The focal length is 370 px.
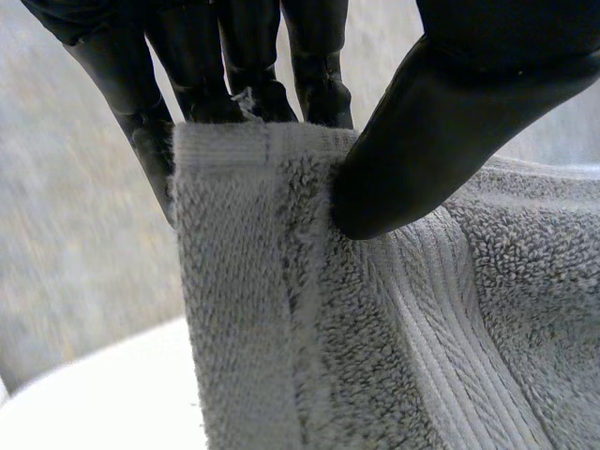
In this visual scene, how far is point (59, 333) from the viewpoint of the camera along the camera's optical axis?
574 mm

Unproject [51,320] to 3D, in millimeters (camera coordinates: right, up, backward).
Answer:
(-389, -144, -568)

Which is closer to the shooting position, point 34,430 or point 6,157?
point 34,430

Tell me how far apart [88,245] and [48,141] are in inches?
6.56

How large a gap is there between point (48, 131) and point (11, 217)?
0.455ft

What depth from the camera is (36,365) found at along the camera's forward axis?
56.5 cm

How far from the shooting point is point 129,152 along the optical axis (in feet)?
1.942

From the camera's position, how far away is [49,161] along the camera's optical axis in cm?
55.0

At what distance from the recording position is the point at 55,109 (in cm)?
54.8

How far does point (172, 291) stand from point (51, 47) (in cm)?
41.5

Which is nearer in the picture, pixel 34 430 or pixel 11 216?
pixel 34 430

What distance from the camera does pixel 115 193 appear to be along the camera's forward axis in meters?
0.589

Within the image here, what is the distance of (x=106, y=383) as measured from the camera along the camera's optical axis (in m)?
0.479

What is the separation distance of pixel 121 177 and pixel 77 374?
0.304 m

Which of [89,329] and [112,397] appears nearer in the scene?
[112,397]

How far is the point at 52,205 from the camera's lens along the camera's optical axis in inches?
21.94

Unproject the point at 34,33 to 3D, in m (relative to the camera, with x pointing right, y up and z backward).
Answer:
(-0.387, 0.283, -0.529)

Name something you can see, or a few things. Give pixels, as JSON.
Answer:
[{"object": "terry cloth", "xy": [376, 356]}]
